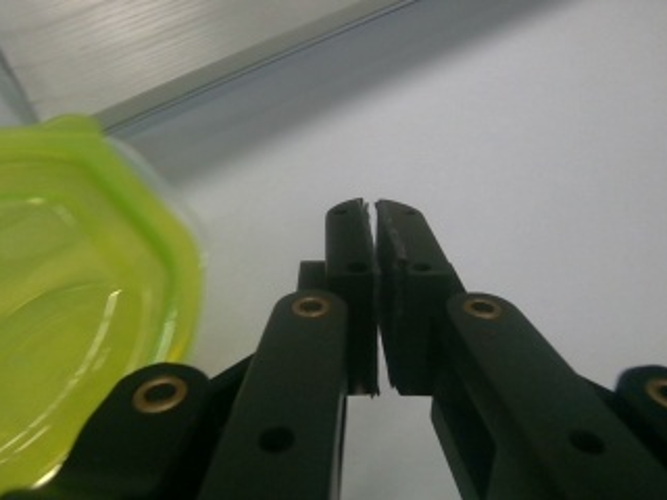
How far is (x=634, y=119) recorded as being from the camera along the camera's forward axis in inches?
8.57

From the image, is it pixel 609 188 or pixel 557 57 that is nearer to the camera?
pixel 609 188

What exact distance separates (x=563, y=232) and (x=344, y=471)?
129 millimetres

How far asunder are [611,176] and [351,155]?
118 mm

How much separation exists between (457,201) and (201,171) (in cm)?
10.9

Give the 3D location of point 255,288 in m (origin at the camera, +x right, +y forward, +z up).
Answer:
(-0.029, 0.168, -0.014)

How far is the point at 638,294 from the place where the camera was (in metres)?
0.175

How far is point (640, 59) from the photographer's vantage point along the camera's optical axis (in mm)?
237

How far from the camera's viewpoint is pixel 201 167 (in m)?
0.193

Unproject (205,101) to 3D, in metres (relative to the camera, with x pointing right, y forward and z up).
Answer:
(-0.059, 0.210, 0.069)

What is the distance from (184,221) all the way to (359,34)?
0.448 feet

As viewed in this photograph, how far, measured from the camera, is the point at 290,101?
212mm

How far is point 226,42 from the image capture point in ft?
0.676

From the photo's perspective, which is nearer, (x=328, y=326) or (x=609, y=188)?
(x=328, y=326)

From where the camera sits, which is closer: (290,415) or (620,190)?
(290,415)

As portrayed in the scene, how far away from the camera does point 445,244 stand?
181mm

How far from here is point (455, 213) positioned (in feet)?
0.618
